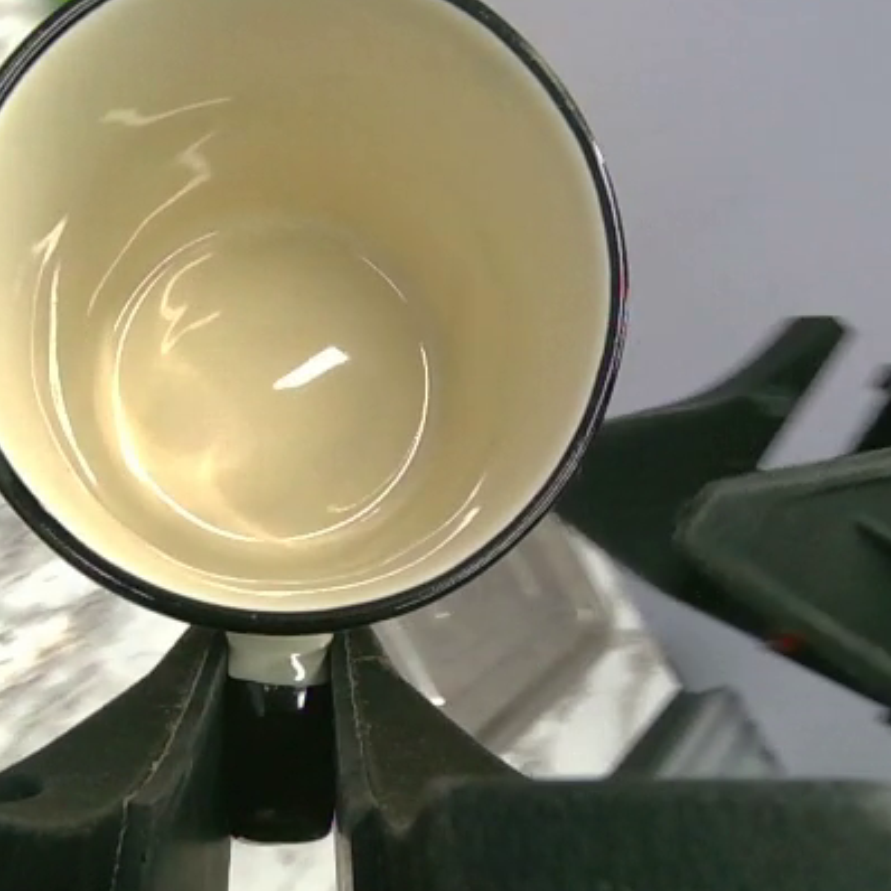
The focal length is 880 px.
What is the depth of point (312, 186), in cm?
13.5
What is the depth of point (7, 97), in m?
0.103
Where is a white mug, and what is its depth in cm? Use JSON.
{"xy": [280, 258], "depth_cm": 14.0}
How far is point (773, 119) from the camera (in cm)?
61.1
